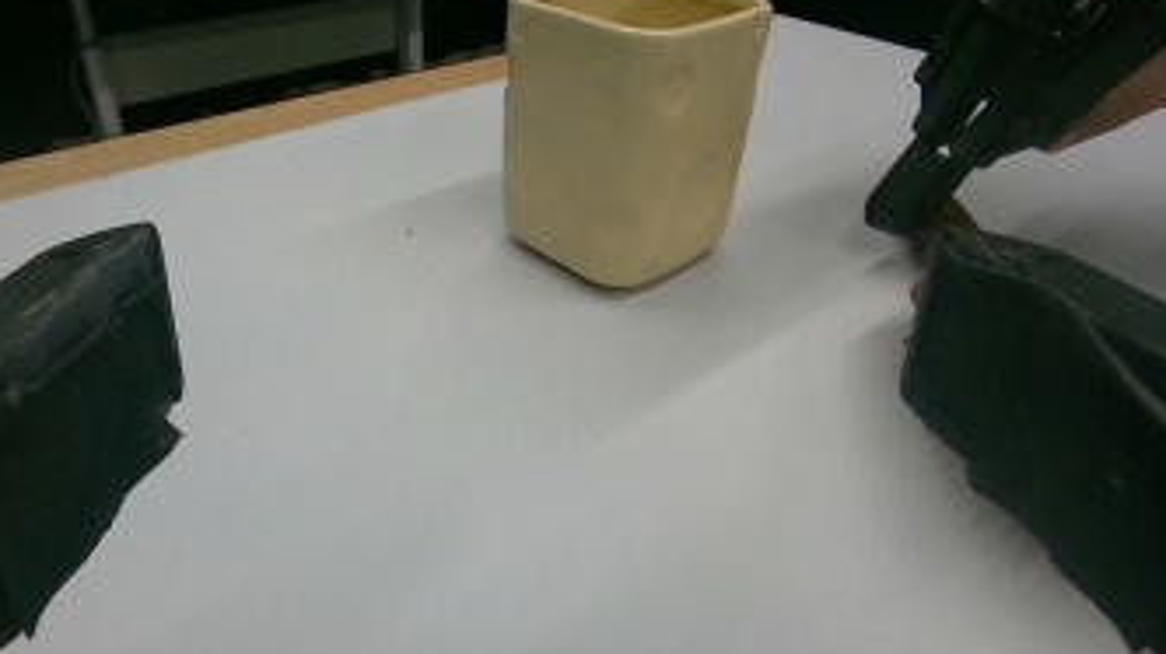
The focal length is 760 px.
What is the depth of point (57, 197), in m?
0.377
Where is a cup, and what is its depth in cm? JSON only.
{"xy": [635, 127], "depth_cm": 26.9}
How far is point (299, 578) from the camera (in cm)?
19.6
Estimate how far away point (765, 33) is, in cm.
28.3
